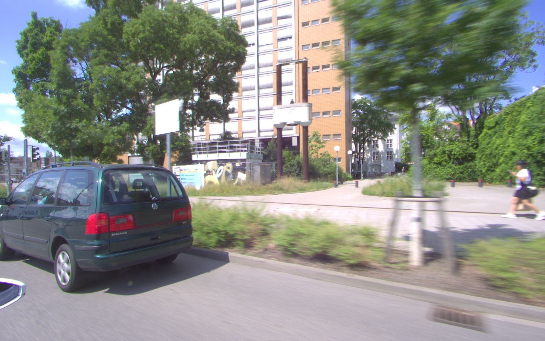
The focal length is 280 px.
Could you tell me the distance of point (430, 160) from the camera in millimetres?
32960

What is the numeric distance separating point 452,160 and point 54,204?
3524cm

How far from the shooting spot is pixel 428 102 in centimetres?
405

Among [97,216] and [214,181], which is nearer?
[97,216]

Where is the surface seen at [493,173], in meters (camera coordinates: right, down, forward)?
(17.32, -0.16, 21.89)

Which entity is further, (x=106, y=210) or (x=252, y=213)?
(x=252, y=213)

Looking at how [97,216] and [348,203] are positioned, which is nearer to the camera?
[97,216]

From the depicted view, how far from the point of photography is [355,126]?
231ft

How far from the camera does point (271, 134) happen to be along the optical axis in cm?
4849

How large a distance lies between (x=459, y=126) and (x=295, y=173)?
19.8 m

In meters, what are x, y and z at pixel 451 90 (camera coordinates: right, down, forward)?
(2.42, -1.11, 3.77)

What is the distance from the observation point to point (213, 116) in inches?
1120

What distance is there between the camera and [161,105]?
24.1 ft

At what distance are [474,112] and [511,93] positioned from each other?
0.47m

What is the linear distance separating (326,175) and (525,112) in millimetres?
16540

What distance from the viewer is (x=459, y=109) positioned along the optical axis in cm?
386

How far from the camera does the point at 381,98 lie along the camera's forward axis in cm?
437

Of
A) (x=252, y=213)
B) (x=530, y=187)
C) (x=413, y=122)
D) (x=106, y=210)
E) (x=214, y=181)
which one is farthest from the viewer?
(x=214, y=181)

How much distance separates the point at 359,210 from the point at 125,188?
8444 mm

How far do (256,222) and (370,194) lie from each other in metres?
10.3

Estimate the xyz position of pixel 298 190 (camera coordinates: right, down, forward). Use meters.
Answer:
(1.65, 0.94, 18.25)

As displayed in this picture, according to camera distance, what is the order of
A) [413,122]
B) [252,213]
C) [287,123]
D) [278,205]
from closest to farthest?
[413,122] < [252,213] < [278,205] < [287,123]

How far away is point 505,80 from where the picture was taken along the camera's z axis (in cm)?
344
